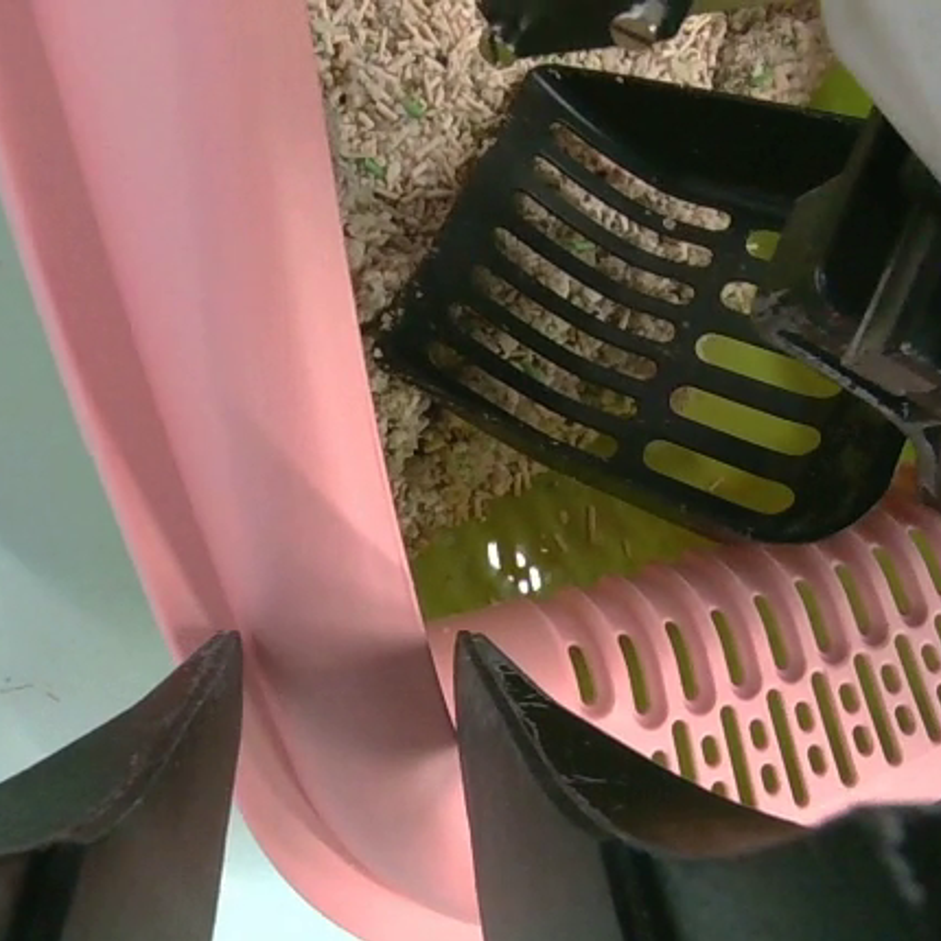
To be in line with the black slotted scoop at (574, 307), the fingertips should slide 6 cm to the right.
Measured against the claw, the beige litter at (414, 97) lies right.
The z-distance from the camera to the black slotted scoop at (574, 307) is 23 cm.
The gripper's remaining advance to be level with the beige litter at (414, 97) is 13 cm.
